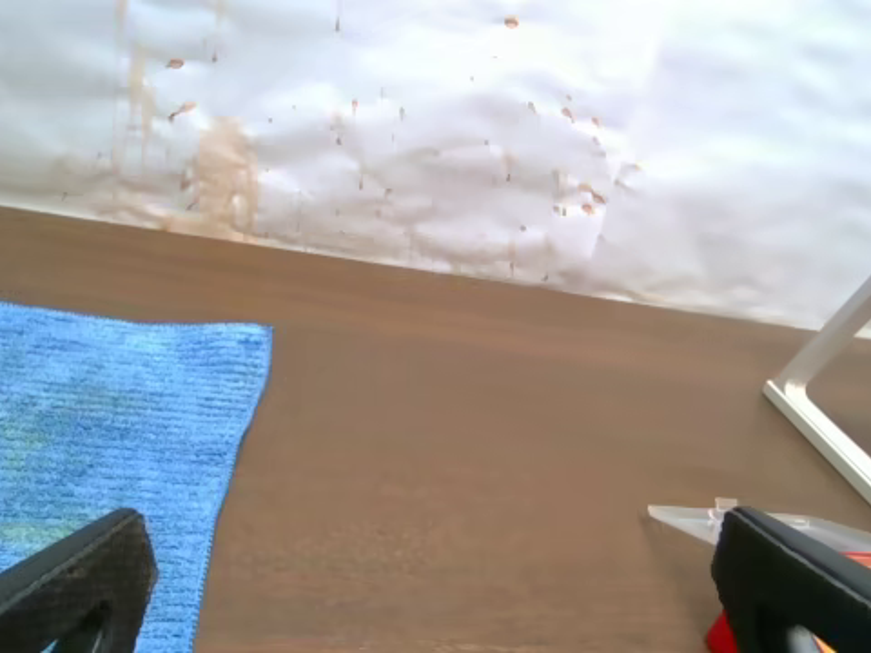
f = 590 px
**Question:** The cloth at (17, 456) — left of the gripper or not?
**Answer:** yes

